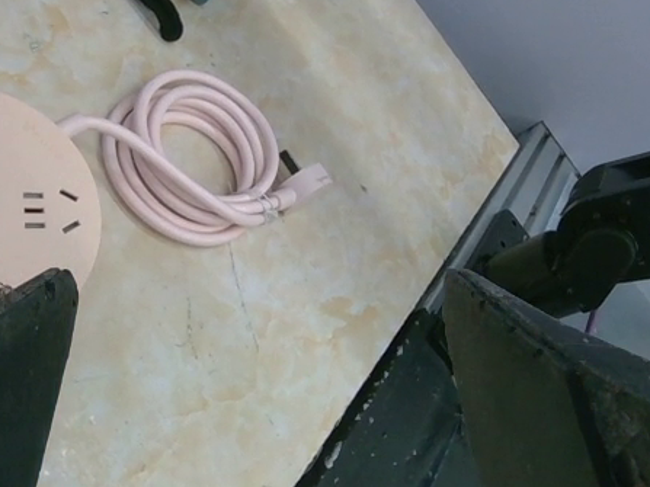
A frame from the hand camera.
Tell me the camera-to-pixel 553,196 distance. About 0.689 meters
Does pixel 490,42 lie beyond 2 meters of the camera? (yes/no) No
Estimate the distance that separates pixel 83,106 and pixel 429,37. About 0.432 meters
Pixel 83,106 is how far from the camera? About 0.320 meters
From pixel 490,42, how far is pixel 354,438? About 0.532 meters
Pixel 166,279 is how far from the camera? About 0.317 meters
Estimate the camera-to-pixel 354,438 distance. About 0.363 meters
